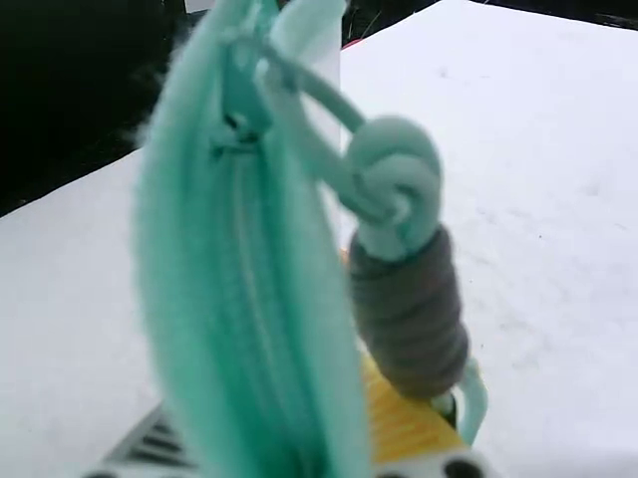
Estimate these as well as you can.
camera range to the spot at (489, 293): 11.7 inches
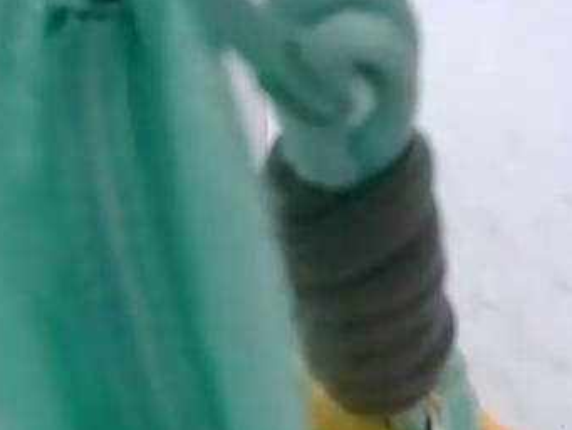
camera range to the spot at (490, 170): 14.6 inches
